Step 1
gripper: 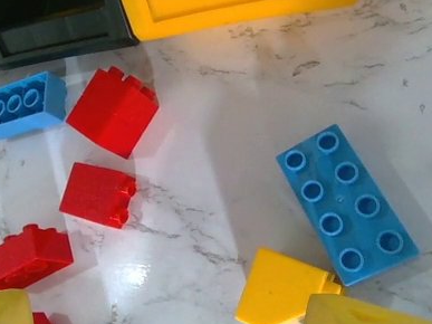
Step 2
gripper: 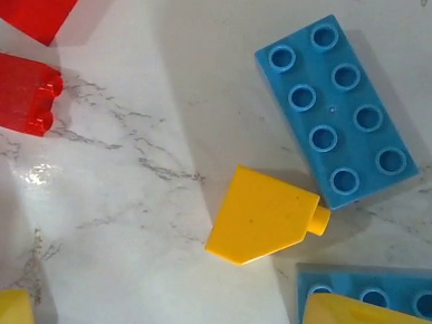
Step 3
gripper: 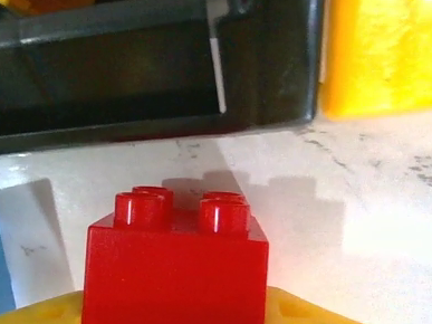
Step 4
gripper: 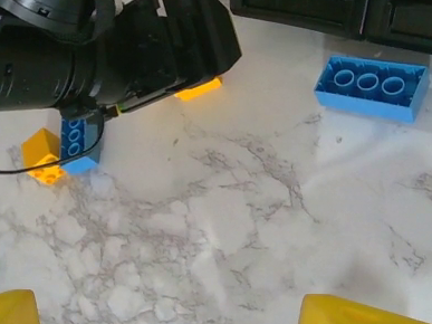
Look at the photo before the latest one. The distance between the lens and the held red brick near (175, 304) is 0.075 metres.
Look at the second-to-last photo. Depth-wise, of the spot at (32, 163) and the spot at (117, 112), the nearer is the spot at (117, 112).
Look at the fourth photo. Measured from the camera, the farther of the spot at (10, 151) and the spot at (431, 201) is the spot at (10, 151).
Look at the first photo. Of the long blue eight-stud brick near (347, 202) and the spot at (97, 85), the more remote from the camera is the spot at (97, 85).
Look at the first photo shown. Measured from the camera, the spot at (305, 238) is 0.213 metres away.
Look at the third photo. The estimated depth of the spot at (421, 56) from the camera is 0.064 metres.
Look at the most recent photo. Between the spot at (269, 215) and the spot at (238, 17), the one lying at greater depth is the spot at (238, 17).
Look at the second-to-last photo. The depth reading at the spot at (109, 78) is 0.071 metres.
